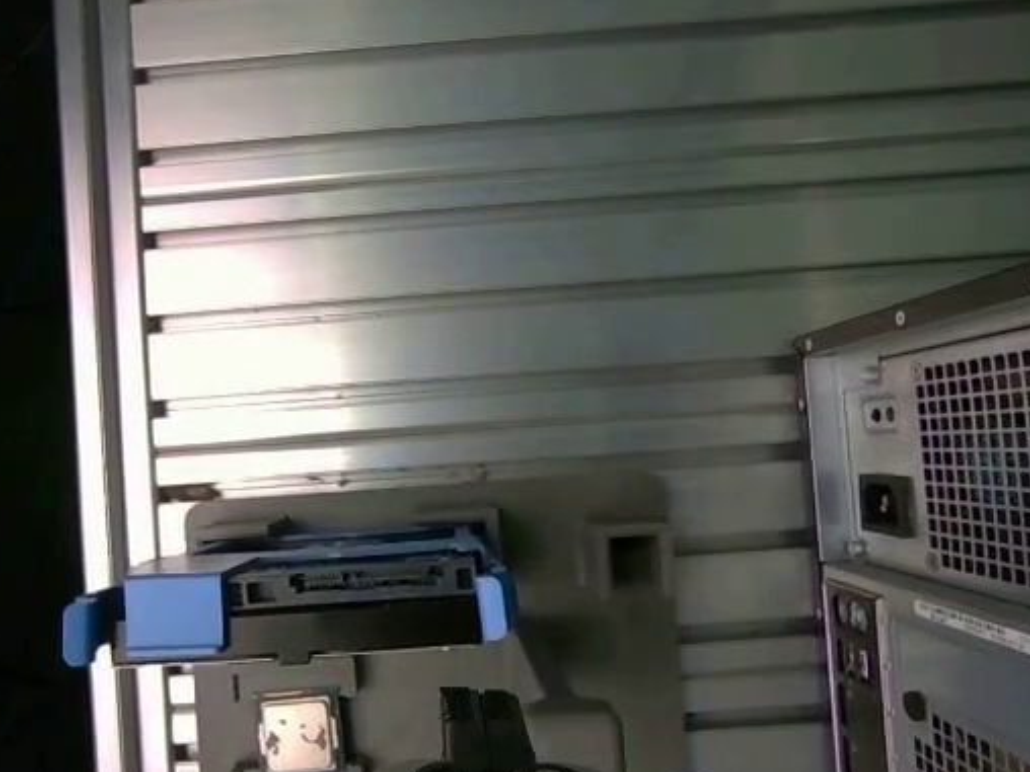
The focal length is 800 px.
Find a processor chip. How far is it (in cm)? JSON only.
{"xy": [297, 724], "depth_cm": 34.8}
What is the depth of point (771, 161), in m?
0.37
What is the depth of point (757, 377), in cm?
36.8
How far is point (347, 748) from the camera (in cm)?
35.9
